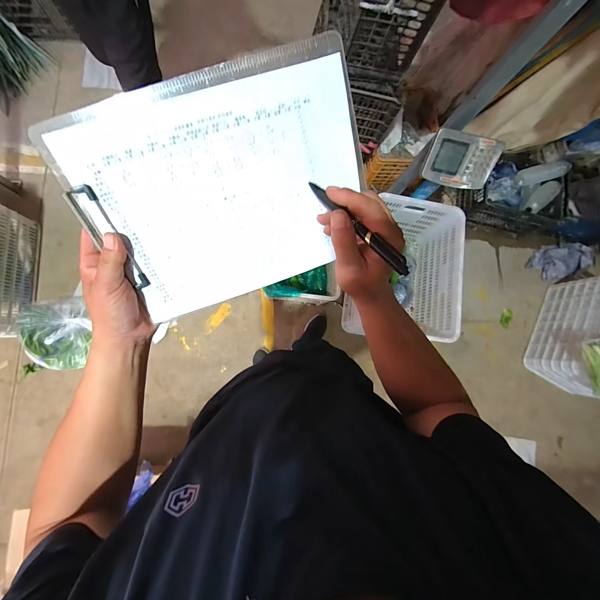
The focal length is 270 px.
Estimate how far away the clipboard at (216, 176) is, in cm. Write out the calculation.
Opposite edges: (33, 145), (342, 38)
True size ≈ 36.5 cm
Size in the image = √((342 - 33)² + (145 - 38)²) = 327 px
Depth = focal length × true size / size in the image = 270 × 36.5 / 327 = 30.1 cm
